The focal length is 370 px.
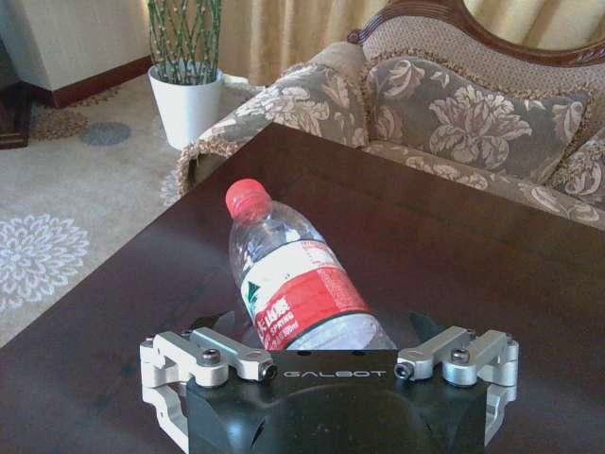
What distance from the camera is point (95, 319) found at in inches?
9.65

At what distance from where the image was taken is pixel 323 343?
18.3 cm

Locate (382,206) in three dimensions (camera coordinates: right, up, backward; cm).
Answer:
(7.6, 2.4, -35.9)

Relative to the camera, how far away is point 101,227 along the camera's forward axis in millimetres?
1376

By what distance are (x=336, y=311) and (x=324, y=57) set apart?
1.31 metres

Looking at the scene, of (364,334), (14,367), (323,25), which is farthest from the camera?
(323,25)

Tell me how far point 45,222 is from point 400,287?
148.4cm

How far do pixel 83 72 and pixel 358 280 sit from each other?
2.32 m

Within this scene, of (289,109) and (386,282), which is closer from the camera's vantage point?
(386,282)

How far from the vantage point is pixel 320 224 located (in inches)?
13.10

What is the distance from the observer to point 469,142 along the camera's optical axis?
1190 mm

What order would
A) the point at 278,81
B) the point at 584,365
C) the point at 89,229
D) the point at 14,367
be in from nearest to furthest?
1. the point at 14,367
2. the point at 584,365
3. the point at 278,81
4. the point at 89,229

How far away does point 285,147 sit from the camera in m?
0.42

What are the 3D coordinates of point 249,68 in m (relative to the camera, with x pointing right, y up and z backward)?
(-0.332, 0.991, -2.254)

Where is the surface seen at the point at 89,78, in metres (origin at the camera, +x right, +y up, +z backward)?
(-1.192, 0.855, -2.055)

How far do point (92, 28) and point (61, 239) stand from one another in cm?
133.6

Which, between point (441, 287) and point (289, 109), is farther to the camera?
point (289, 109)

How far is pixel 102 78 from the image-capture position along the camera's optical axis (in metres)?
2.13

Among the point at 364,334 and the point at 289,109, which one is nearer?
the point at 364,334

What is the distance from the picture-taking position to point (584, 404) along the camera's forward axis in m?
0.24

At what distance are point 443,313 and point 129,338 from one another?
21.9 centimetres

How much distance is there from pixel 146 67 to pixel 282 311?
2.66m

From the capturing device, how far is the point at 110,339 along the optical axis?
0.24 m
